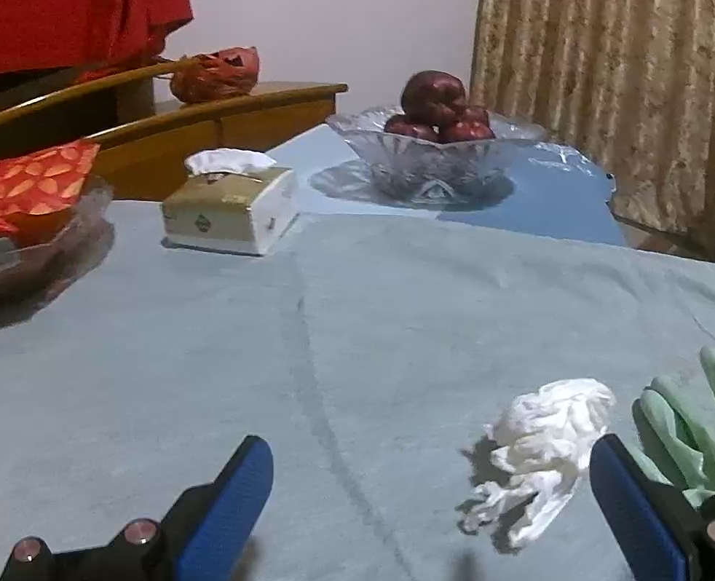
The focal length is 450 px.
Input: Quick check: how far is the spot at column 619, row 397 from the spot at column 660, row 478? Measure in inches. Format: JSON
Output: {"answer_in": 2.4}
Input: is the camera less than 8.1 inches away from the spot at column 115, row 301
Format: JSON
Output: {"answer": false}
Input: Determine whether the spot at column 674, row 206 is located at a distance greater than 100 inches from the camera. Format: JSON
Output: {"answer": false}
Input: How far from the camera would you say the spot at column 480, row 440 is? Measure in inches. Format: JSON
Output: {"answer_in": 8.4}
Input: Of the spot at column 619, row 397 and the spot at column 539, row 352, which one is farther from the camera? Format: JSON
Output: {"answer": "spot at column 539, row 352"}
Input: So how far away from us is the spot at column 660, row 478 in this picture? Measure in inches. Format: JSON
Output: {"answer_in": 6.7}
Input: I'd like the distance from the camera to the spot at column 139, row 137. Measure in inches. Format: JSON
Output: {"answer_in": 37.5}
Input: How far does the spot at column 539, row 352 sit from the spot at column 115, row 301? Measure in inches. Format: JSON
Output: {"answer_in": 13.5}
